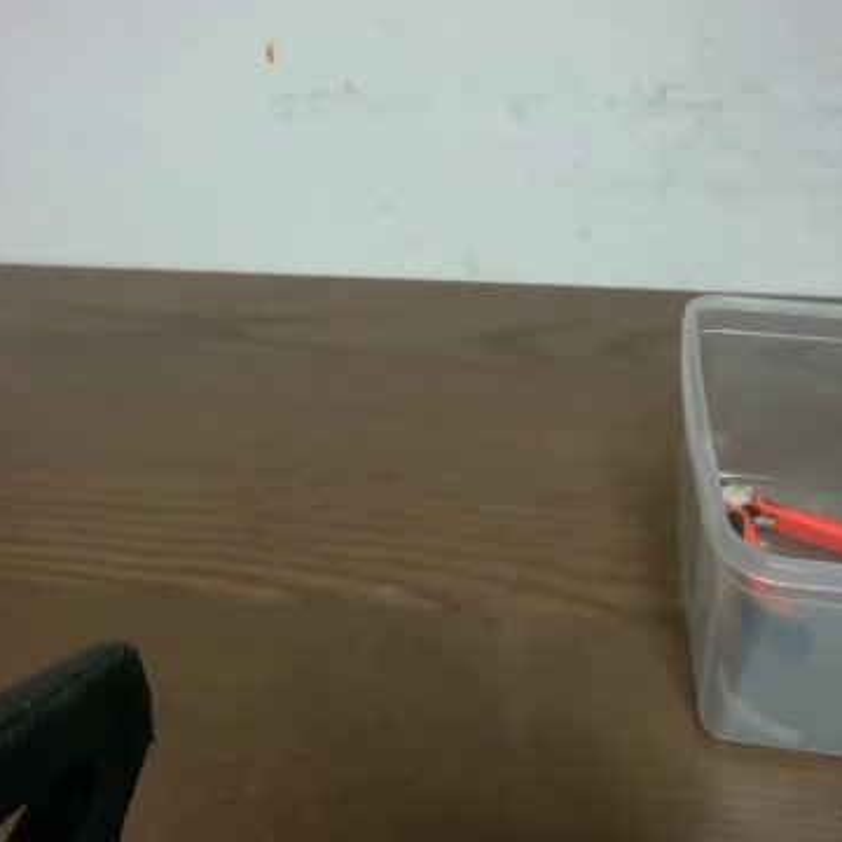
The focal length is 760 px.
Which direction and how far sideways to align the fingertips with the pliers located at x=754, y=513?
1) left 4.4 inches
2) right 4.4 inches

2)

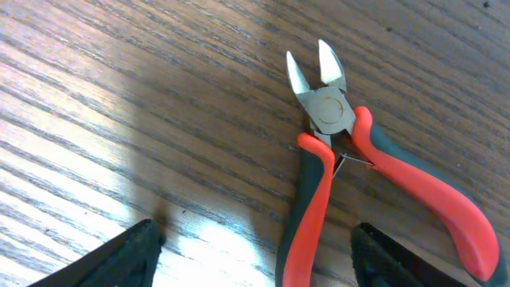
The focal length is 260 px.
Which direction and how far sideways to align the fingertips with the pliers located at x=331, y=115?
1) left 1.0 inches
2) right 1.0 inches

2)

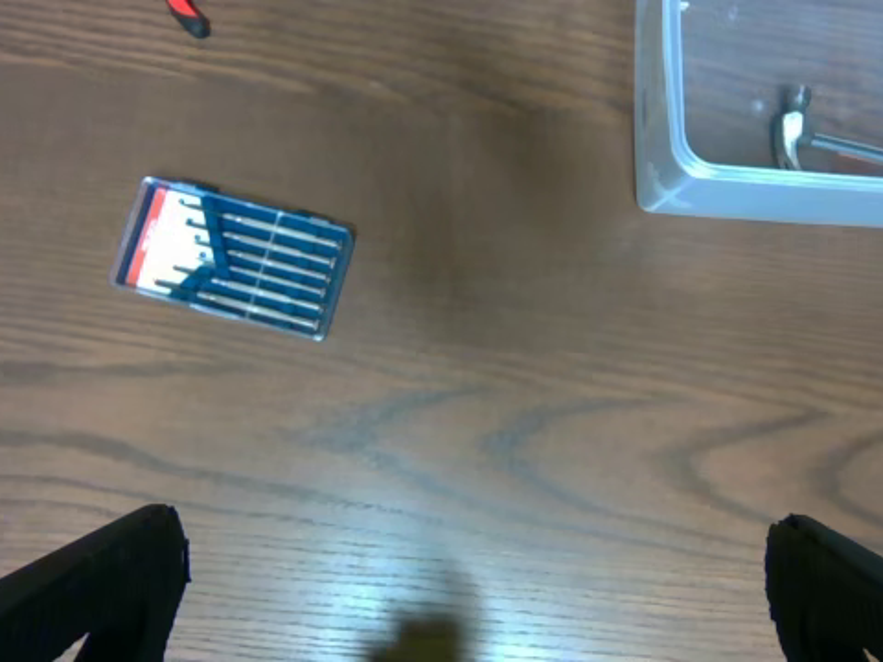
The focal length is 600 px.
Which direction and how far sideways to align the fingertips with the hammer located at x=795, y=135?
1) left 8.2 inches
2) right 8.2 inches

2)

